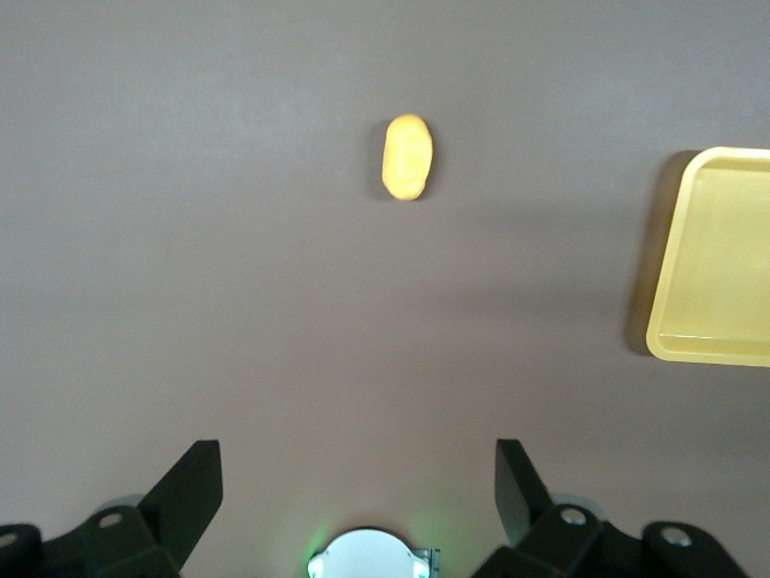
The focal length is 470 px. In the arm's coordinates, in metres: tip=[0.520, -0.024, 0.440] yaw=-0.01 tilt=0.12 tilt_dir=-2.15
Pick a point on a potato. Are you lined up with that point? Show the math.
Potato: at (409, 157)
Going straight down, the gripper lands at: (403, 276)
Gap right in the picture ~ 0.012 m
Gap up in the picture ~ 0.141 m
Picture right, in the arm's axes = (cos(yaw), sin(yaw)) = (cos(-0.01), sin(-0.01)) = (1.000, -0.010)
Picture up, in the arm's axes = (-sin(yaw), cos(yaw)) = (0.010, 1.000)
Move = gap right * picture right + gap up * picture up = 0.012 * (1.000, -0.010) + 0.141 * (0.010, 1.000) = (0.013, 0.141) m
New position = tip + move = (0.520, -0.024) + (0.013, 0.141) = (0.533, 0.117) m
Distance to move = sqrt(0.013**2 + 0.141**2) = 0.142 m
Lined up (within 0.02 m)? 0.142 >= 0.02, so no
